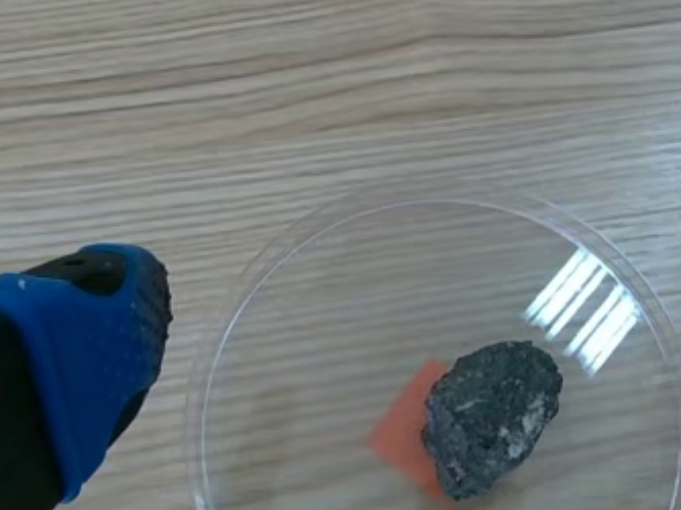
required jaw opening for the dark grey mineral at pixel [492, 404] = 2.1 cm
the dark grey mineral at pixel [492, 404] major axis length = 3.0 cm
